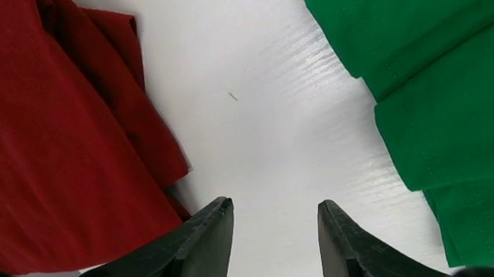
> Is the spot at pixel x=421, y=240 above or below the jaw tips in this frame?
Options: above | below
below
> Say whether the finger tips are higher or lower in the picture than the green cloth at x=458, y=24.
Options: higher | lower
lower
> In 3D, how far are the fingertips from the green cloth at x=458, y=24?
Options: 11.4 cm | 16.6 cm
11.4 cm
